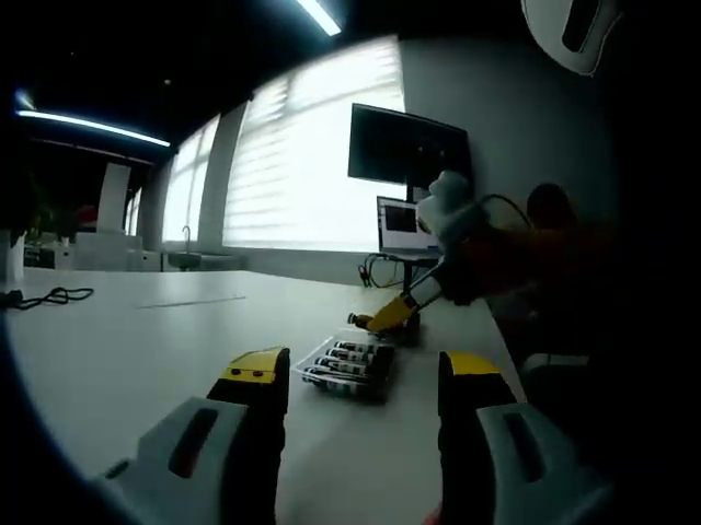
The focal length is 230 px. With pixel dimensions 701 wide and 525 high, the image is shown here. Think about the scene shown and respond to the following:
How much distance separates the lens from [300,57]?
1.92 metres

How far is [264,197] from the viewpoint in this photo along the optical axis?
1857 mm

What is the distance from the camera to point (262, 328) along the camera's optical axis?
335 millimetres

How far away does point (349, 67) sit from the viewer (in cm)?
158.3

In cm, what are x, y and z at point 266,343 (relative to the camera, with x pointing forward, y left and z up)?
(27.5, 11.8, -12.2)

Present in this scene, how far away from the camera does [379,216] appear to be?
0.98m

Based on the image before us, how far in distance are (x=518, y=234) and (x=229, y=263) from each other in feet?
6.44

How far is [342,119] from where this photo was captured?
1566 mm

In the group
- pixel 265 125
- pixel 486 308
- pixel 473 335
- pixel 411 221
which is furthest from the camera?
pixel 265 125

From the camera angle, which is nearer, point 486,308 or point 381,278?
point 486,308

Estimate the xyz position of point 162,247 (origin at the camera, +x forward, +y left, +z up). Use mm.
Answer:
(3117, 3497, 80)

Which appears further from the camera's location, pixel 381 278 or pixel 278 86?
pixel 278 86

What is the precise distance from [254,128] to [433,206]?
2.52 metres

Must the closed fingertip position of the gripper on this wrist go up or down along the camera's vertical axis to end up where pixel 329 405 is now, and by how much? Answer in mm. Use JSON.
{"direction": "down", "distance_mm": 74}

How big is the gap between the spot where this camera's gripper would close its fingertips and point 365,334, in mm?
240

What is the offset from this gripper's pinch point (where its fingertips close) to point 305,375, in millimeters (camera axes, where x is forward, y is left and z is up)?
(62, 44, -62)

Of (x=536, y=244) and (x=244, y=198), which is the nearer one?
(x=536, y=244)

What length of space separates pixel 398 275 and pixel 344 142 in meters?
1.03

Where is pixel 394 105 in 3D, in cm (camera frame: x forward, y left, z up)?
(138.2, -27.5, 103.3)

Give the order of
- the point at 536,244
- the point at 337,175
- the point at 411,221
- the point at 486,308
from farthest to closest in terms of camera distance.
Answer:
the point at 337,175 → the point at 411,221 → the point at 486,308 → the point at 536,244

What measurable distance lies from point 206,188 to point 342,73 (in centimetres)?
207.3

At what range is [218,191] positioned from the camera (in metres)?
2.23

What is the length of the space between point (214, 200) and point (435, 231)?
270.9 centimetres

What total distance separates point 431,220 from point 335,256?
126.5 centimetres

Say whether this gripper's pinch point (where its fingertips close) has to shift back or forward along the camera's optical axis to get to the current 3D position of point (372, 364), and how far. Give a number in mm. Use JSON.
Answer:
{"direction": "forward", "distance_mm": 80}

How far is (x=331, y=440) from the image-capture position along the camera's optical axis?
11.5cm

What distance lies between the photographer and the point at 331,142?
158.8 cm
